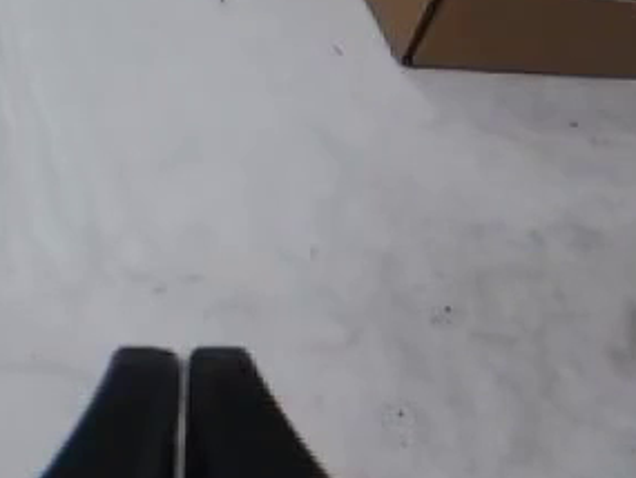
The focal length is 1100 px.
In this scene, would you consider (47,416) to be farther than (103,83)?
No

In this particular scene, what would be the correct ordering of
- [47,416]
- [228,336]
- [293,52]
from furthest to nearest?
[293,52] → [228,336] → [47,416]

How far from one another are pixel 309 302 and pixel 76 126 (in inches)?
3.22

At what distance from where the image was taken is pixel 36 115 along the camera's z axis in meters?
0.30

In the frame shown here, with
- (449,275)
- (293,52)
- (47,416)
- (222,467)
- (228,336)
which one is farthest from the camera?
(293,52)

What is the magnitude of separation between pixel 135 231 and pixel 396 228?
0.08m

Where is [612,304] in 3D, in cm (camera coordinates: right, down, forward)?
(8.3, 1.8, 33.3)

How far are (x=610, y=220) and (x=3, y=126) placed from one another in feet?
0.62

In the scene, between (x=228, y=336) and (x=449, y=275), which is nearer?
(x=228, y=336)

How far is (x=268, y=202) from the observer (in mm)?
311

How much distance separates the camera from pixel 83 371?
10.00 inches

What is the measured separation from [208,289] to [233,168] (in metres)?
0.05

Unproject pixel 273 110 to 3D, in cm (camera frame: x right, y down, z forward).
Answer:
(-1.3, -3.9, 33.8)

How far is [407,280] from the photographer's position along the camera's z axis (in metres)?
0.31

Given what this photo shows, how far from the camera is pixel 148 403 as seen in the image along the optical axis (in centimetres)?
10.1

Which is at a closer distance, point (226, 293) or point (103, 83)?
point (226, 293)

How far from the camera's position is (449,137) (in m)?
0.36

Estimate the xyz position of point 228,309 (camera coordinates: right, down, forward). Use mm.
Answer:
(-23, 18, 281)

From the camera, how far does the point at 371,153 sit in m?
0.34

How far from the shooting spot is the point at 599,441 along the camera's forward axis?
0.973ft

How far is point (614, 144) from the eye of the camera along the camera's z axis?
1.271 feet

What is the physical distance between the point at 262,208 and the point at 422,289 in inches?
1.92
